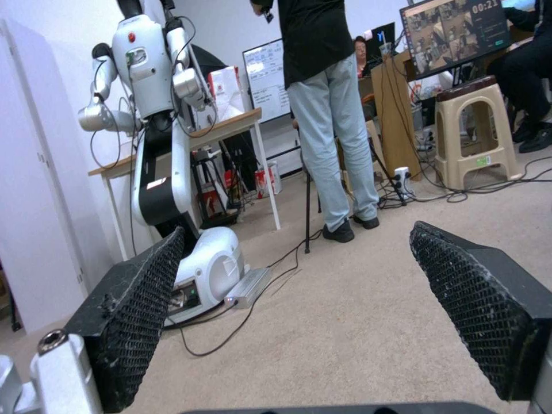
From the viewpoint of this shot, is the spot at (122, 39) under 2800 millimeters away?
Yes.

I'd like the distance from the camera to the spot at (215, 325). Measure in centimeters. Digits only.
121.5

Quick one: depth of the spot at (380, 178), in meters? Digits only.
2.234

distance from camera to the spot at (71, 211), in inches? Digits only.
84.6

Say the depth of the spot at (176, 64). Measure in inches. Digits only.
50.3

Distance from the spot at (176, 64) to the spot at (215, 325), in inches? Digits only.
35.4

